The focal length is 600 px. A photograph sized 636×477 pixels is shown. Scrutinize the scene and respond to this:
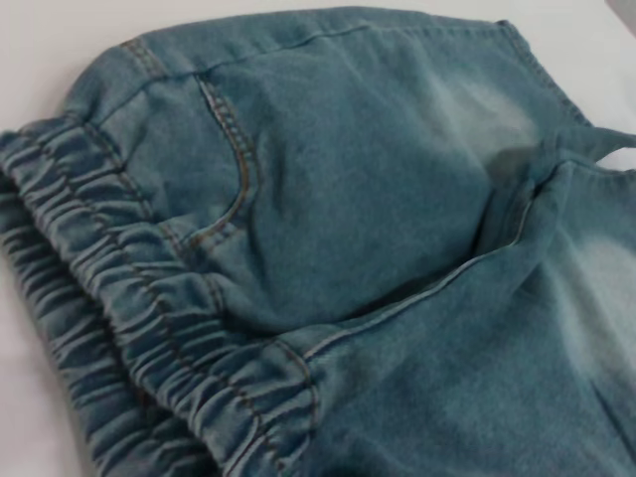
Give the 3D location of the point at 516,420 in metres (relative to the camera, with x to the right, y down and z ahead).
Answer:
(0.097, 0.085, 0.288)

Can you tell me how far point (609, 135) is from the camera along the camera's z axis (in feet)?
1.532

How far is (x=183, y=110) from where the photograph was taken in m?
0.283

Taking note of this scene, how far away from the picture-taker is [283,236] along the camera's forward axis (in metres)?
0.268

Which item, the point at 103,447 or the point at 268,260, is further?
the point at 268,260

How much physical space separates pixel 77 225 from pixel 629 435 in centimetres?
29.7

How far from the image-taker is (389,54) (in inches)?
16.23

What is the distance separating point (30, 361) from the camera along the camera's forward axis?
19.8 cm

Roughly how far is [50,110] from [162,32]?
7.4cm

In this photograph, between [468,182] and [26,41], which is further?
[468,182]

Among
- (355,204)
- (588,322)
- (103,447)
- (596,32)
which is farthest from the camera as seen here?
(596,32)

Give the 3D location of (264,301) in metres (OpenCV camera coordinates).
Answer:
(-0.018, 0.024, 0.239)

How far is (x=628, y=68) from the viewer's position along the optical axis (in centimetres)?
70.0

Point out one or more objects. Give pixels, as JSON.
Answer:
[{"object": "elastic band", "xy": [150, 329]}]

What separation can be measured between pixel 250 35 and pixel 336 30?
0.074m

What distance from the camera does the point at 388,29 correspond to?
1.406 feet

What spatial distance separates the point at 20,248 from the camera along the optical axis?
21.0 cm

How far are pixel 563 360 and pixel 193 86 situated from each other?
0.241m
